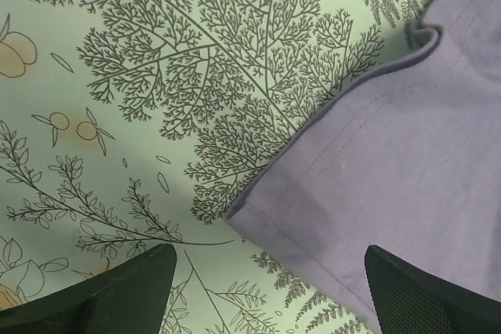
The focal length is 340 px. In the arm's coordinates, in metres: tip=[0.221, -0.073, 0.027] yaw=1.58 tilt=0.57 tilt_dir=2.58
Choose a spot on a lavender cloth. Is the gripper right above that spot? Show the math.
Lavender cloth: pixel (428, 164)
Spot straight below the gripper: (257, 238)
Error right in the picture ≈ 0.090 m
Error up in the picture ≈ 0.030 m
Picture right, in the arm's axes = (cos(yaw), sin(yaw)) = (cos(1.58), sin(1.58)) = (-0.009, 1.000)
Picture up, in the arm's axes = (-sin(yaw), cos(yaw)) = (-1.000, -0.009)
Move = error right · picture right + error up · picture up = 0.090 · (-0.009, 1.000) + 0.030 · (-1.000, -0.009) = (-0.031, 0.090) m
New position = tip + move = (0.221, -0.073) + (-0.031, 0.090) = (0.190, 0.017) m
Length of the move = √((-0.031)² + 0.090²) = 0.095 m
Lined up (within 0.02 m)? 0.095 ≥ 0.02, so no
